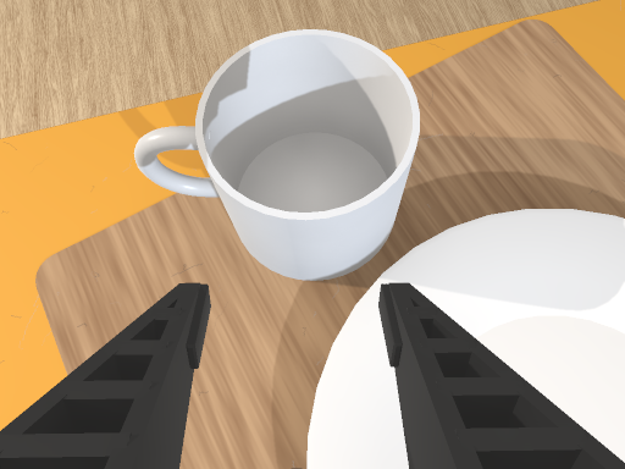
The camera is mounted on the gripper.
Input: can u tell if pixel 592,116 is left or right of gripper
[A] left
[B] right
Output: B
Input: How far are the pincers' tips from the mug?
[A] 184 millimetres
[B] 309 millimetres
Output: A
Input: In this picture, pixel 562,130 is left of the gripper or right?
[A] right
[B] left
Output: A
